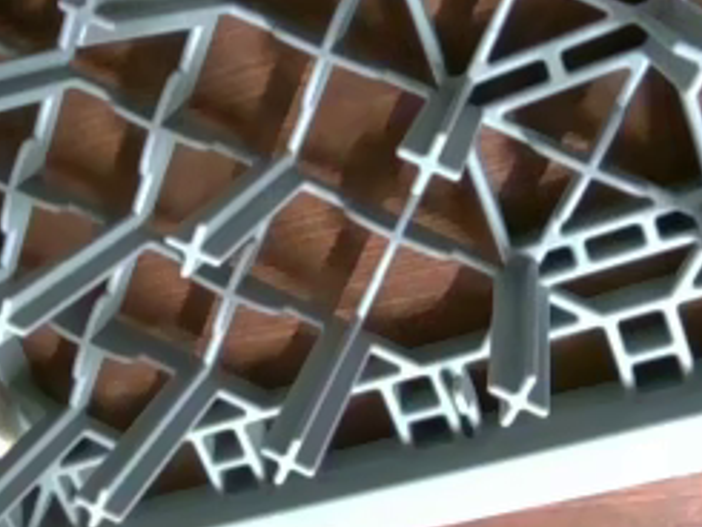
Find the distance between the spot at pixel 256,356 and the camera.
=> 12.0 in, roughly.
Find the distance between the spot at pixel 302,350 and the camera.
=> 11.9 in, roughly.
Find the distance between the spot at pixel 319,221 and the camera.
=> 11.4 in, roughly.
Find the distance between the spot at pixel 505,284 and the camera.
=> 10.0 in, roughly.
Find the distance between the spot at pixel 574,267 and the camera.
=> 10.3 in, roughly.
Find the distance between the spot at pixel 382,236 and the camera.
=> 11.3 in, roughly.
